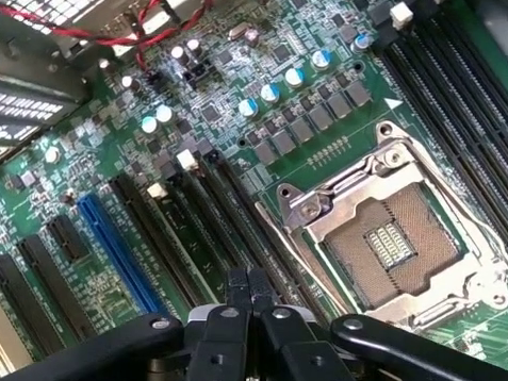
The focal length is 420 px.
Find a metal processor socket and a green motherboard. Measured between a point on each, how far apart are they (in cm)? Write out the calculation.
Metal processor socket: at (397, 231), depth ~ 19.7 cm
Green motherboard: at (226, 110), depth ~ 21.0 cm
Offset across the image ~ 10.0 cm
Depth offset = 21.0 - 19.7 = 1.3 cm
Distance = sqrt(offset across the image**2 + depth offset**2) = sqrt(10.0**2 + 1.3**2) = 10.1 cm
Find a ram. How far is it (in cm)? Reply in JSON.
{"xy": [194, 241], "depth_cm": 20.6}
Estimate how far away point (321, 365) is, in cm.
8.2
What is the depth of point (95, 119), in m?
0.220
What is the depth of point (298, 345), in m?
0.091
